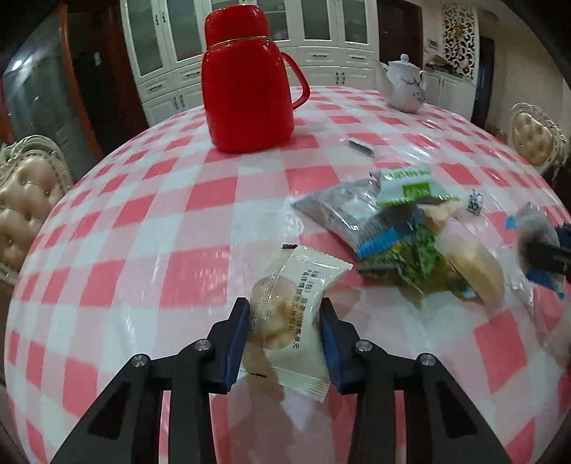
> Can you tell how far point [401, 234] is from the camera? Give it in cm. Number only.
12.8
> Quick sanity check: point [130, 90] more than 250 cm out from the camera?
No
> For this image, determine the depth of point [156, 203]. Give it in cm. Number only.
24.0
